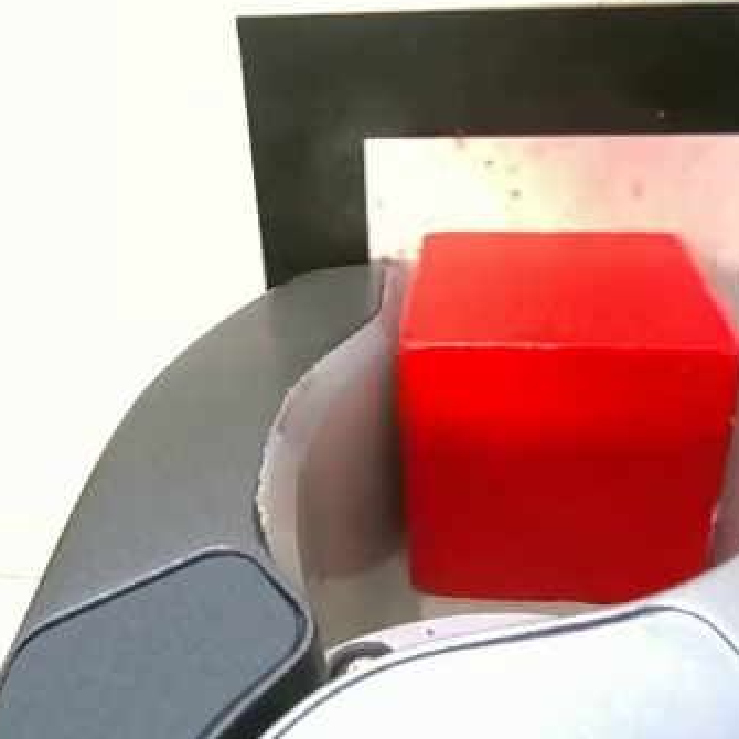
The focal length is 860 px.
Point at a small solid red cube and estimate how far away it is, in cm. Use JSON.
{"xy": [568, 393], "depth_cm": 10.1}
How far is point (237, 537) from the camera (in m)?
0.076
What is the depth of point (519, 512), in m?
0.110
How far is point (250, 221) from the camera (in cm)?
14.1
